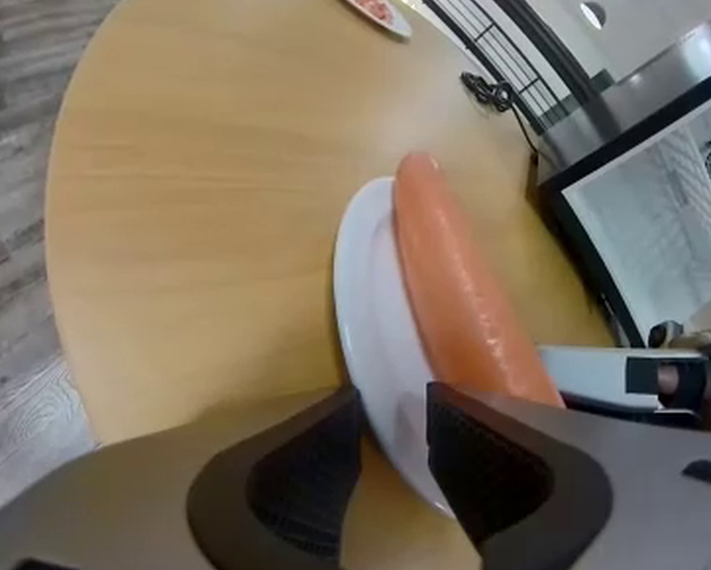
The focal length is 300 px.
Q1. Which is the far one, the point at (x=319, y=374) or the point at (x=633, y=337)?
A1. The point at (x=633, y=337), by depth.

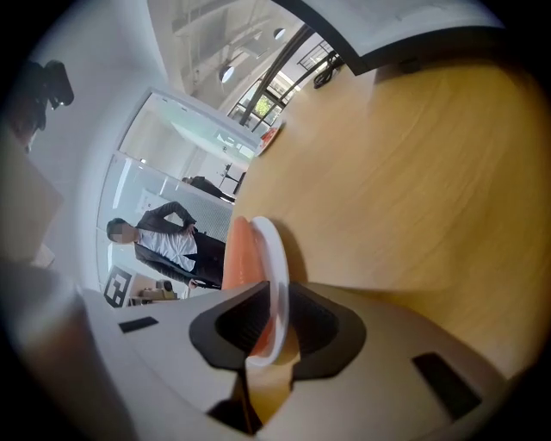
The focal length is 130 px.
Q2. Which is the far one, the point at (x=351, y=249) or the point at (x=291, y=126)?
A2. The point at (x=291, y=126), by depth.

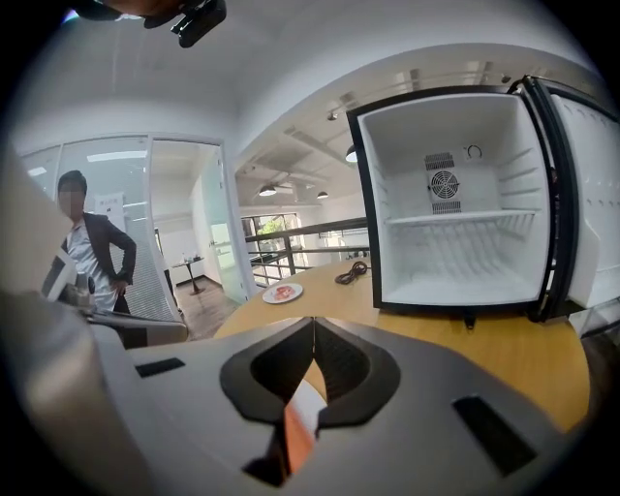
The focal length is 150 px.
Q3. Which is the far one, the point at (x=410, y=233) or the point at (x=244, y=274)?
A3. The point at (x=244, y=274), by depth.

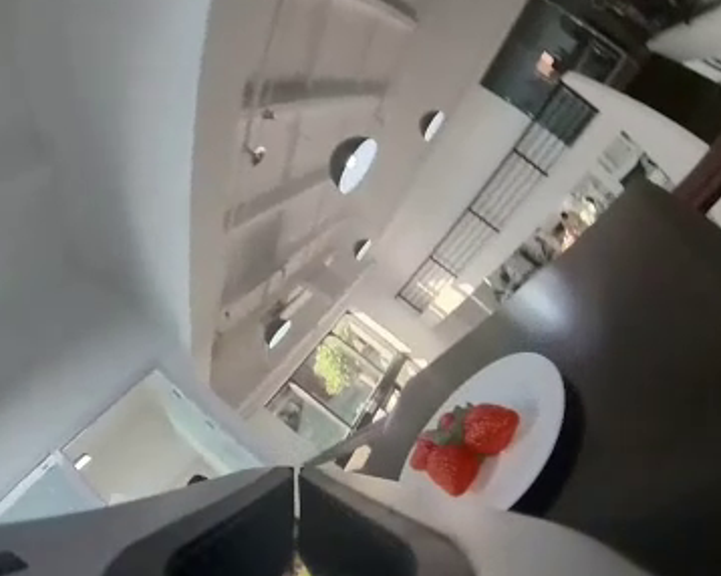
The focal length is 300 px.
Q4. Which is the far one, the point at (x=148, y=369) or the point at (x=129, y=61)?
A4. The point at (x=148, y=369), by depth.

